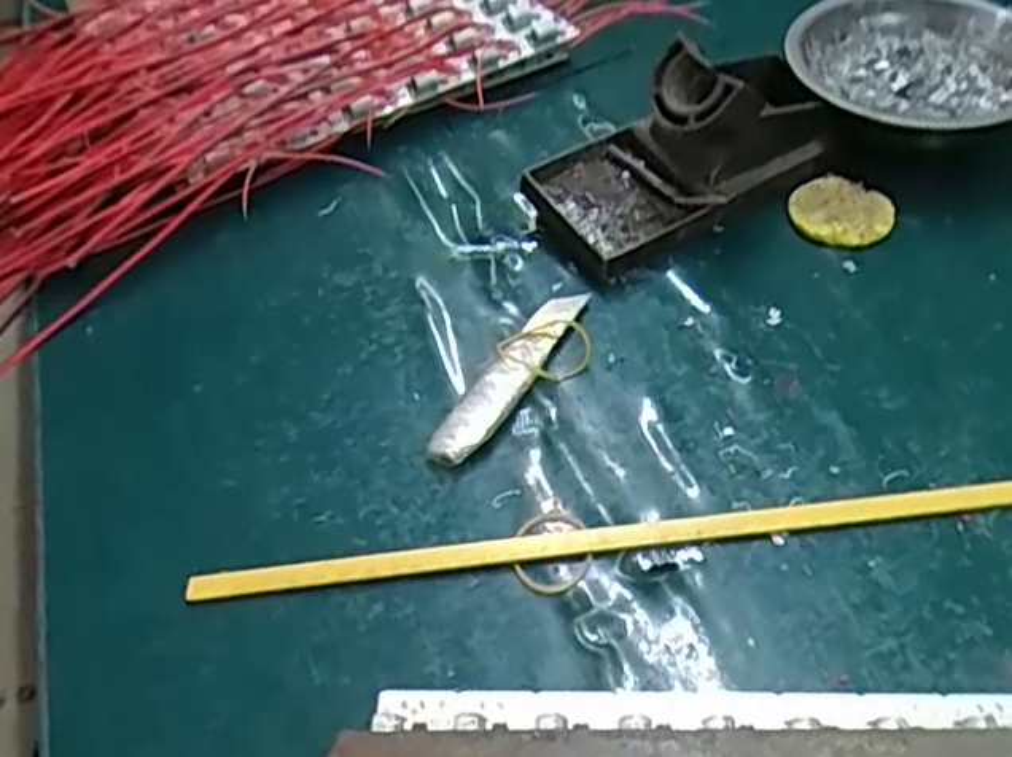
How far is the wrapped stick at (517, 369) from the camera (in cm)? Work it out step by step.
Endpoints: (426, 448), (585, 308)
Real span ≈ 8.9 cm
Span in pixels = √((585 - 426)² + (448 - 308)²) = 212 px
Focal length ≈ 940 px
Distance from the camera = focal length × real span / span in pixels = 940 × 8.9 / 212 = 39.5 cm
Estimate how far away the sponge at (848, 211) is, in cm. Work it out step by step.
Endpoints: (788, 197), (892, 229)
Real span ≈ 5.2 cm
Span in pixels = √((892 - 788)² + (229 - 197)²) = 109 px
Distance from the camera = focal length × real span / span in pixels = 940 × 5.2 / 109 = 44.8 cm
